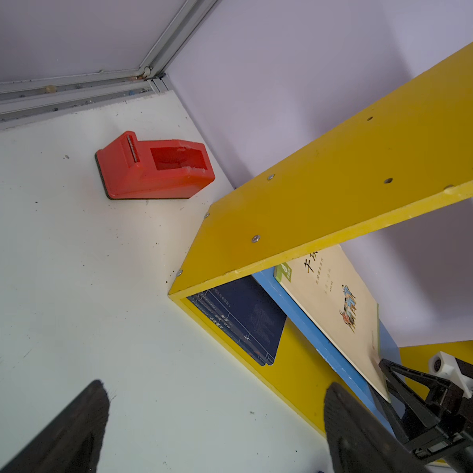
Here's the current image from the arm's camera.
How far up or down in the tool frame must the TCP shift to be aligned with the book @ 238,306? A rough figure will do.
down: 18 cm
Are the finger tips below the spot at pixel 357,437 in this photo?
no
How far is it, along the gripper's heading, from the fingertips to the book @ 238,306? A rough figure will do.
~26 cm
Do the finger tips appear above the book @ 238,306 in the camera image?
no
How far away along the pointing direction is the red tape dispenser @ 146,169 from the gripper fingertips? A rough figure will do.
~27 cm
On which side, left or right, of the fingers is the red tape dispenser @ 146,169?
left
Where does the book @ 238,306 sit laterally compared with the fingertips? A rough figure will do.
right: 4 cm
